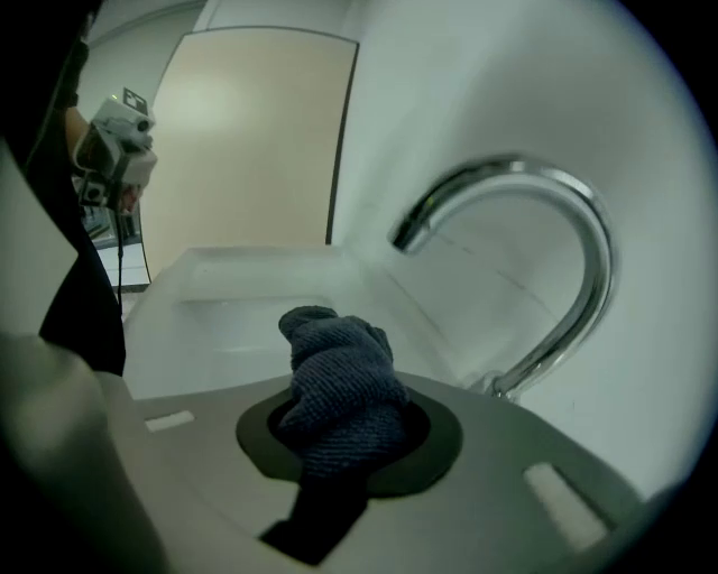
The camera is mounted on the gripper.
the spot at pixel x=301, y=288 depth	36.3 centimeters
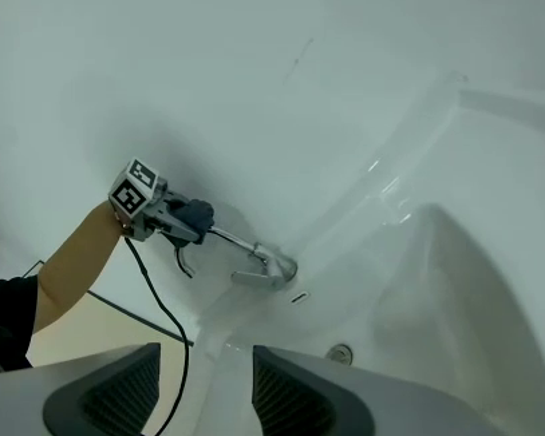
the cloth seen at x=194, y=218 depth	37.8 centimeters
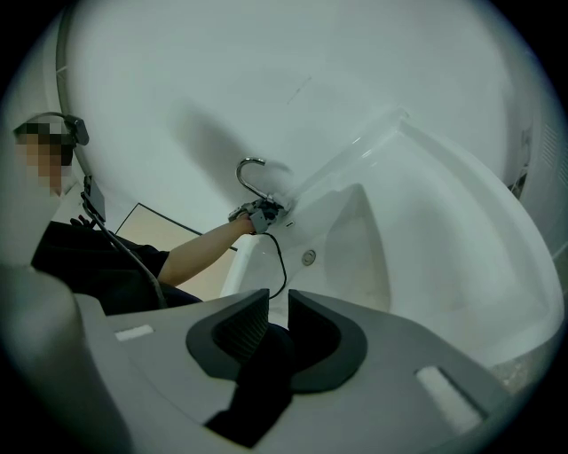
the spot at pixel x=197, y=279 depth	89.8 centimeters
